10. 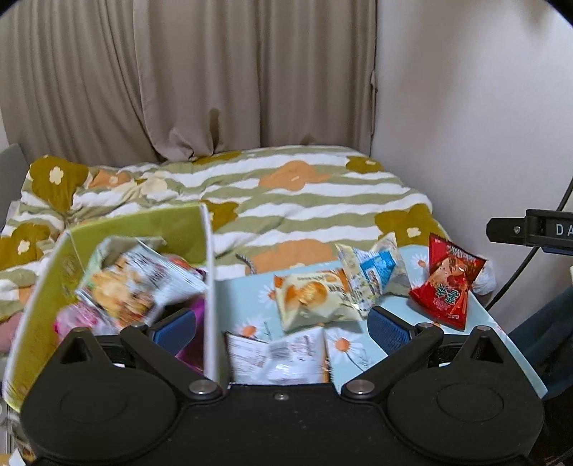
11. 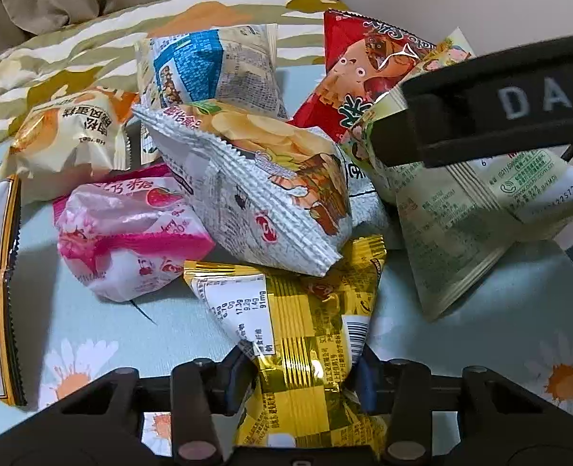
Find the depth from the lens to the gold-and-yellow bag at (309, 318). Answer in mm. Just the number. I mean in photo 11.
120
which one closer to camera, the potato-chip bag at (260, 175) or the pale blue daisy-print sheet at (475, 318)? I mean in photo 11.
potato-chip bag
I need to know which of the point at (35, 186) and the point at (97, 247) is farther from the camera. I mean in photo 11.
point at (35, 186)
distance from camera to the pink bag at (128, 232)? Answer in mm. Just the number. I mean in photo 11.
150
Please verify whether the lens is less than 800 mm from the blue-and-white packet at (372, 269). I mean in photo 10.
yep
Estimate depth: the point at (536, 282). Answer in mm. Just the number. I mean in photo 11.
158
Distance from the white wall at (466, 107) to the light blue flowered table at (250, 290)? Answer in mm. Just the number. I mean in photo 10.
1021
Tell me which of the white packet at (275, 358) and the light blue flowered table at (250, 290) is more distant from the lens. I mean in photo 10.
light blue flowered table
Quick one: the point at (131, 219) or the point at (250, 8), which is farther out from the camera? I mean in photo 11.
point at (250, 8)
